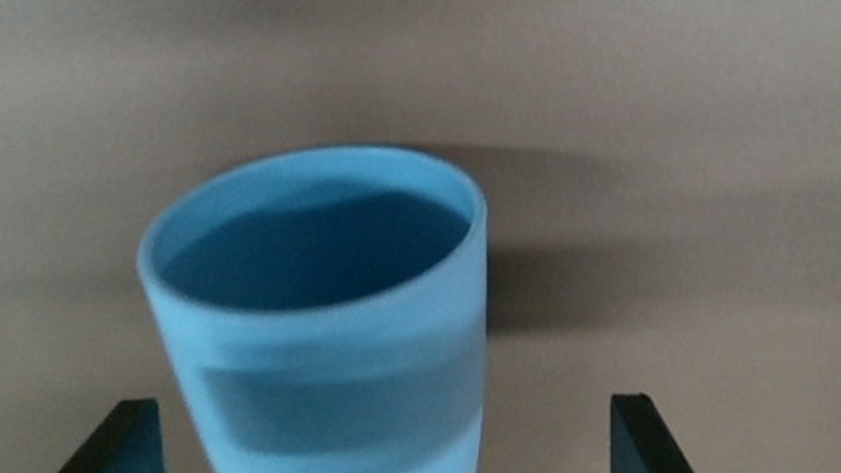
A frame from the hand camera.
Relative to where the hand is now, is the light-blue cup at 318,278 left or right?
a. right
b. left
b. left
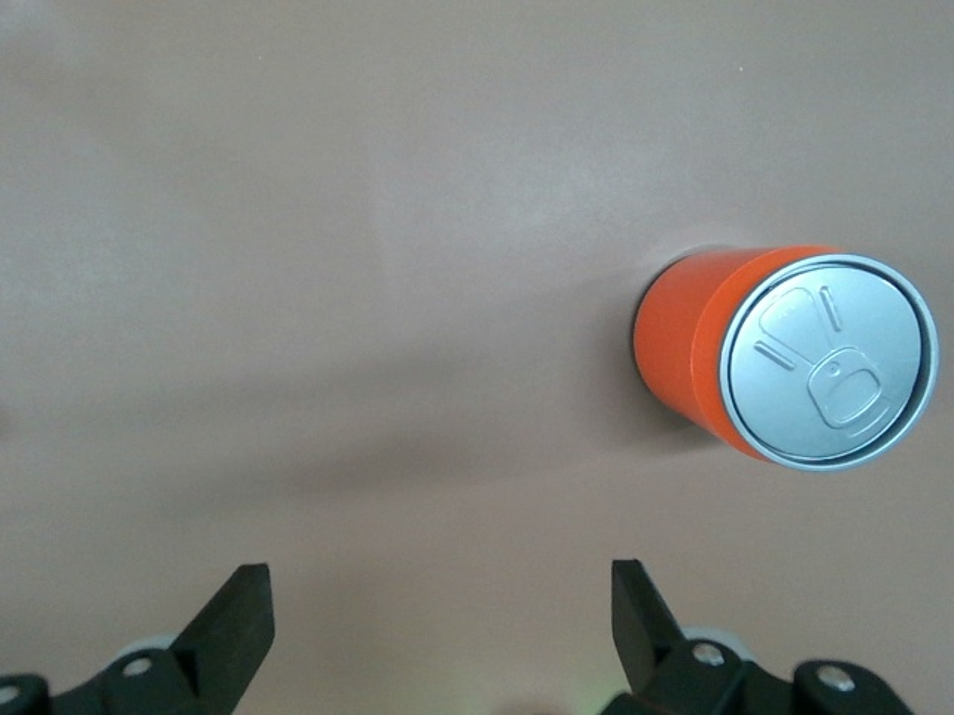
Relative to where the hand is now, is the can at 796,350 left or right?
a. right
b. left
a. right
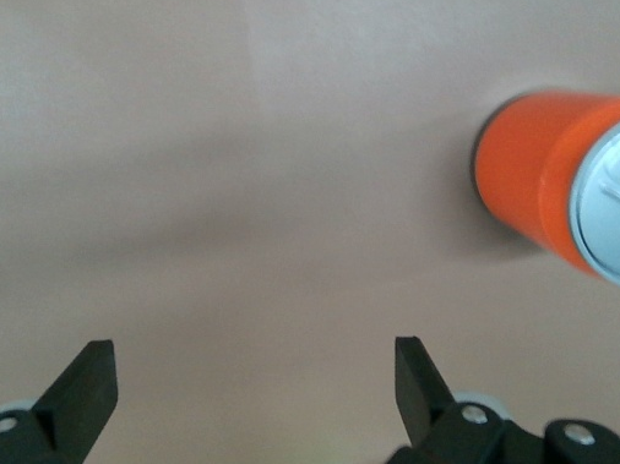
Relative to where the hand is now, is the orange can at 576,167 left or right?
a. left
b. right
b. right
